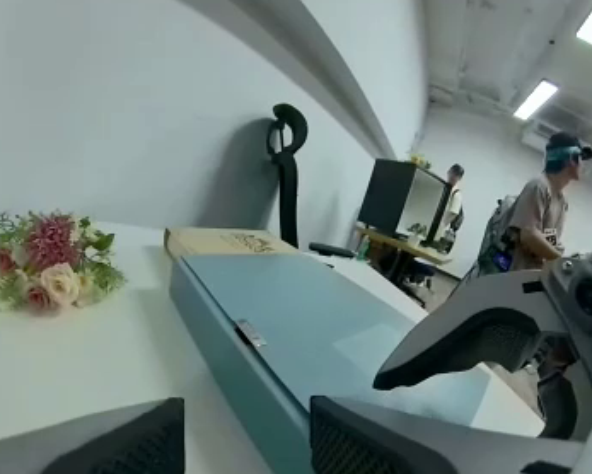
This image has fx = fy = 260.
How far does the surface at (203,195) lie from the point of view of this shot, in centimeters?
That's 84.6 centimeters.

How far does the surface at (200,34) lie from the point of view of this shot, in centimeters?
That's 60.7 centimeters.

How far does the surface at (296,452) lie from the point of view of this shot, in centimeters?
That's 12.3 centimeters.

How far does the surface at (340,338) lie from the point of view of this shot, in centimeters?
That's 22.3 centimeters.

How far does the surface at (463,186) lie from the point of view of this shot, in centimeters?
That's 454.0 centimeters.

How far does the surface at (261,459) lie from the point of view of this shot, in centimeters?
That's 14.4 centimeters.

